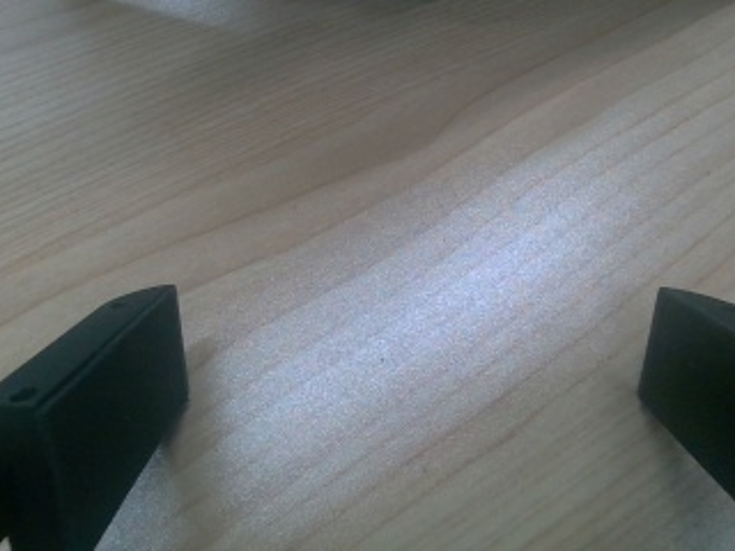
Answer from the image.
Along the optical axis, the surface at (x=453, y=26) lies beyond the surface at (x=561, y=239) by 5.0 cm.
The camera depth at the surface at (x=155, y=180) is 16.1 cm.
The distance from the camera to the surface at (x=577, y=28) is 19.3 cm.
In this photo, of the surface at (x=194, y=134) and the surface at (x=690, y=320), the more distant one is the surface at (x=194, y=134).
